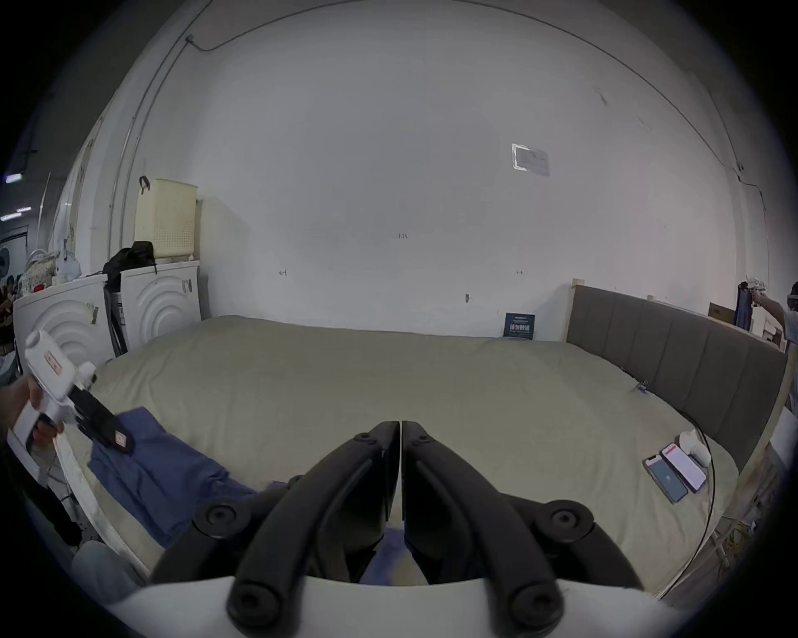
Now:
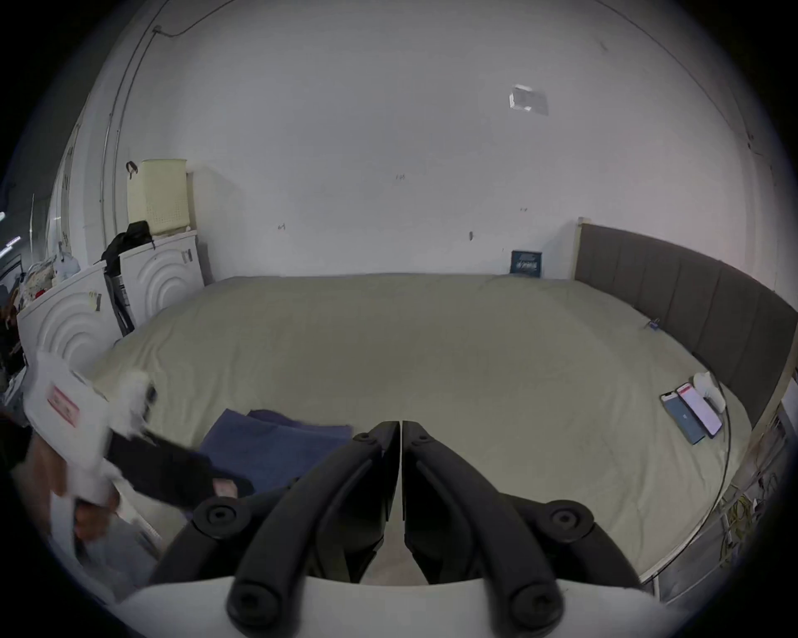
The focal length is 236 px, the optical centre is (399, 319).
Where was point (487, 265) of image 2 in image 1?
[481, 327]
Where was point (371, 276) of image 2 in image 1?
[367, 332]
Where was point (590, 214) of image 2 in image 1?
[584, 276]
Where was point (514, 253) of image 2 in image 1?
[508, 315]
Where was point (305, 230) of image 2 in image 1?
[306, 279]
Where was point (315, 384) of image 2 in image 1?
[310, 449]
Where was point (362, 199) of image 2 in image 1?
[364, 255]
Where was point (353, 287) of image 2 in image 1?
[349, 343]
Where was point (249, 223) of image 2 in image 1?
[252, 263]
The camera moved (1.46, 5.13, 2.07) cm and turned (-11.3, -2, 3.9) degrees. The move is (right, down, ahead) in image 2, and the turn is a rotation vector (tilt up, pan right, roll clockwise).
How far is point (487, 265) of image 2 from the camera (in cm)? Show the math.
Same point in image 1: (481, 327)
Lens distortion: small
With the camera's turn undone = (481, 327) rotated by (11.3, 2, -3.9) degrees = (490, 274)
Parallax in y = 274 - 265 = 9 px, too small to triangulate
Depth by eye ≈ 111.0 cm
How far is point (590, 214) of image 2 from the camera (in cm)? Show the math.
Same point in image 1: (584, 276)
Lens distortion: too large to triangulate
Depth by eye ≈ 92.4 cm
